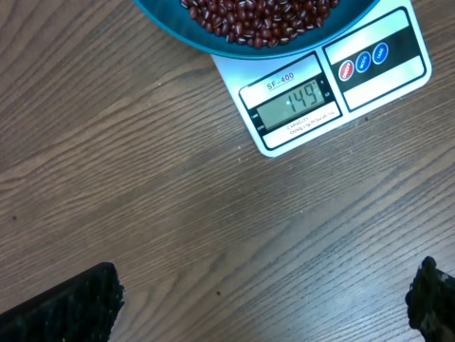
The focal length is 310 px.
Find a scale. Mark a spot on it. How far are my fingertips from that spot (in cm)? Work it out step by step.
Where the fingertips would meet: at (268, 281), depth ~ 9.5 cm
Scale: at (302, 93), depth ~ 24.7 cm
Forward = object depth - fingertip depth = 24.7 - 9.5 = 15.2 cm
Right of the fingertips ~ 2.6 cm
Down from the fingertips ~ -9.6 cm
Distance = sqrt(forward**2 + right**2 + down**2) = sqrt(15.2**2 + 2.6**2 + (-9.6)**2) = 18.2 cm
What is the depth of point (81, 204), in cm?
28.9
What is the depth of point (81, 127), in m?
0.276
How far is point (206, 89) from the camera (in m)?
0.267
